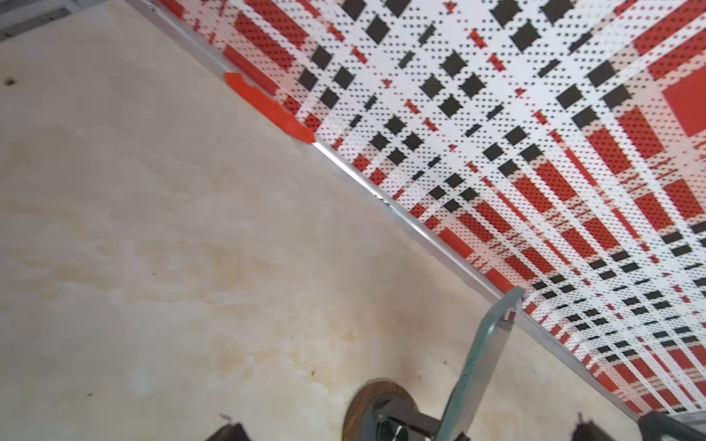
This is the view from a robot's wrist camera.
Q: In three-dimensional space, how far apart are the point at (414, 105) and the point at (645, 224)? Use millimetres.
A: 343
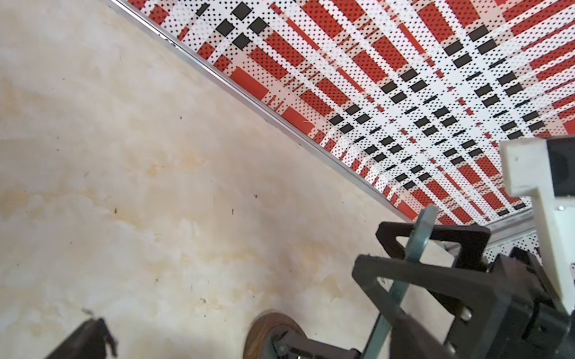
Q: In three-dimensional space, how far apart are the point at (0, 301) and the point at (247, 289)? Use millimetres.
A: 200
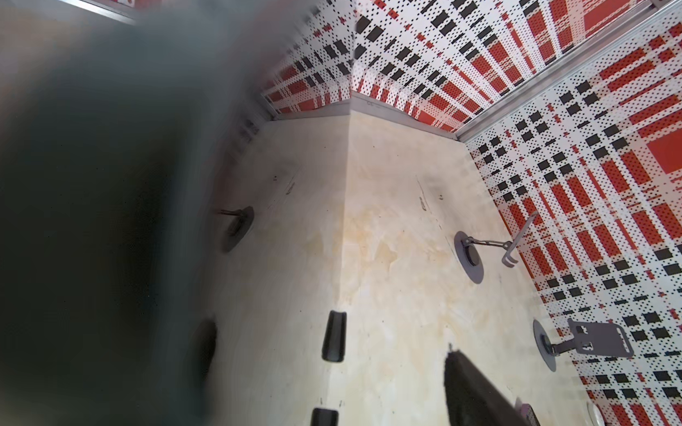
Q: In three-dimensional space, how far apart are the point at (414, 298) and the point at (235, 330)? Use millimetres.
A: 209
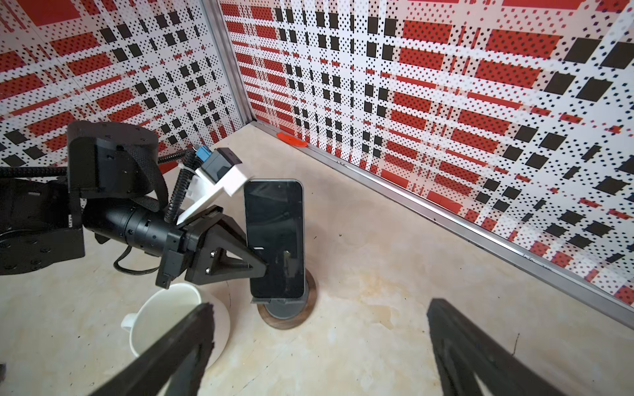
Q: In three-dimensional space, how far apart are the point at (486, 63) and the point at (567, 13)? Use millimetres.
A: 77
